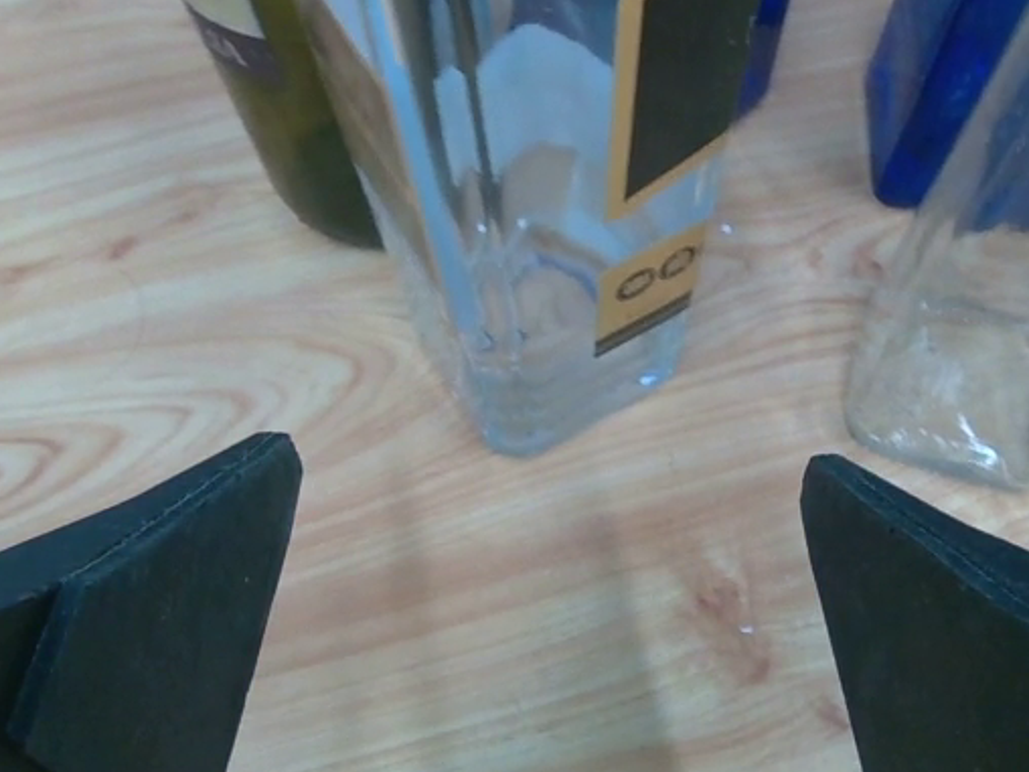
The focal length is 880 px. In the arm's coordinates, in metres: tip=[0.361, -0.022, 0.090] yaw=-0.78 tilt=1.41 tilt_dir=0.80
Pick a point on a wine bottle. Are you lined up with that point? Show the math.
Wine bottle: at (296, 116)
Going straight down, the gripper lands at: (570, 595)
Error right in the picture ~ -0.067 m
Error up in the picture ~ 0.102 m
Picture right, in the arm's axes = (cos(yaw), sin(yaw)) = (cos(-0.78), sin(-0.78)) = (0.711, -0.703)
Picture up, in the arm's axes = (-sin(yaw), cos(yaw)) = (0.703, 0.711)
Move = error right * picture right + error up * picture up = -0.067 * (0.711, -0.703) + 0.102 * (0.703, 0.711) = (0.024, 0.120) m
New position = tip + move = (0.361, -0.022) + (0.024, 0.120) = (0.385, 0.098) m
Distance to move = sqrt(0.024**2 + 0.120**2) = 0.122 m
Lined up (within 0.02 m)? 0.122 >= 0.02, so no
